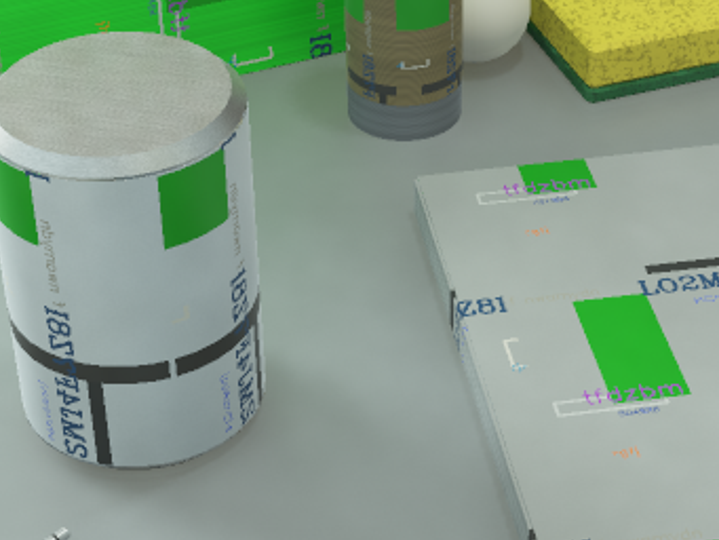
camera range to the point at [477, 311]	62.6 cm
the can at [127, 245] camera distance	53.9 cm
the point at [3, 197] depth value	54.6 cm
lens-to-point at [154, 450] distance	58.2 cm
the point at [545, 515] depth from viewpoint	55.1 cm
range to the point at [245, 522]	57.3 cm
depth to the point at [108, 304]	55.0 cm
